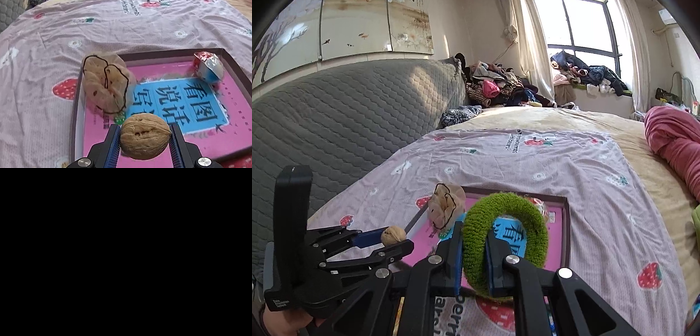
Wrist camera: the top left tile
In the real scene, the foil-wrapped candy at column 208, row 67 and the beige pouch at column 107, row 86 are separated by 17.3 cm, point to point.
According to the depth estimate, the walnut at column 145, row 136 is 10.2 cm from the camera.
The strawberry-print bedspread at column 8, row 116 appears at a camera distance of 24.7 cm.
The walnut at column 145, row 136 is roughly 3.2 cm across.
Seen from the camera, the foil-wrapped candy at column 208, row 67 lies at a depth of 28.8 cm.
